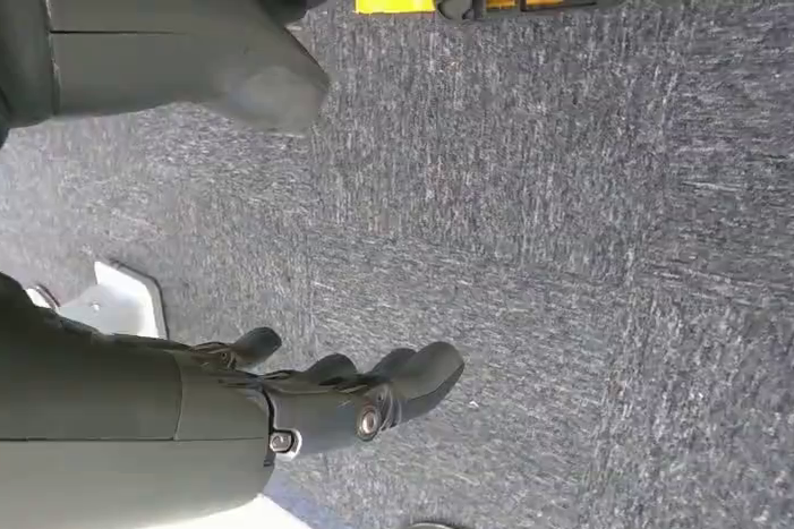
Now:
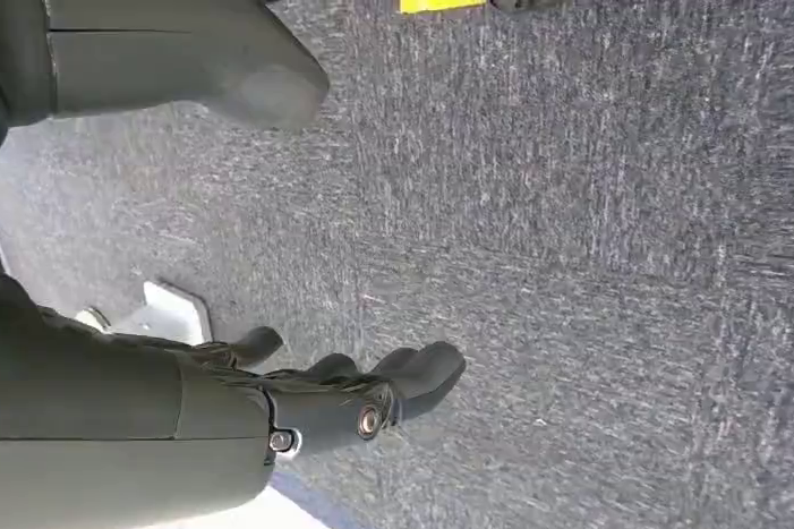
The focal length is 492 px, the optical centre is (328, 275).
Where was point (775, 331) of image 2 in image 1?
[670, 325]
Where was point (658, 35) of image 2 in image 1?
[585, 56]
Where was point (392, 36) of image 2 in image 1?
[348, 34]
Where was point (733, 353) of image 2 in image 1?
[637, 344]
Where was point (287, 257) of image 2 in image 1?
[241, 242]
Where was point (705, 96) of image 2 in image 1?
[621, 115]
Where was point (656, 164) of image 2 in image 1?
[580, 173]
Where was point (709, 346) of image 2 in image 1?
[618, 337]
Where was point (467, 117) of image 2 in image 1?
[416, 117]
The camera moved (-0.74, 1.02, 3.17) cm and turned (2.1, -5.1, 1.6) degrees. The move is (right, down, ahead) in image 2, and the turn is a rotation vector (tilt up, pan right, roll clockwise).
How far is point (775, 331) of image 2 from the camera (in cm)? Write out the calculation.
Match in image 1: (670, 325)
Lens distortion: small
Without the rotation = (670, 325) rotated by (-2.1, 5.1, -1.6) degrees = (743, 337)
Disparity in x = 743 - 775 = -32 px
Pixels from centre = 743 - 328 = 415 px
Depth = (focal length * move right - pixels from centre * move ahead) / disparity = (492 * (-0.74) - 415 * 3.17) / (-32) = (-364.08 - 1315.55) / (-32) = -1679.63 / (-32) = 52.5 cm
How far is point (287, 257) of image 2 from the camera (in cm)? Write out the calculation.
Match in image 1: (241, 242)
Lens distortion: small
Without the rotation = (241, 242) rotated by (-2.1, 5.1, -1.6) degrees = (285, 262)
Disparity in y = 262 - 257 = 5 px, too small to triangulate
Estimated depth ≈ 102.1 cm
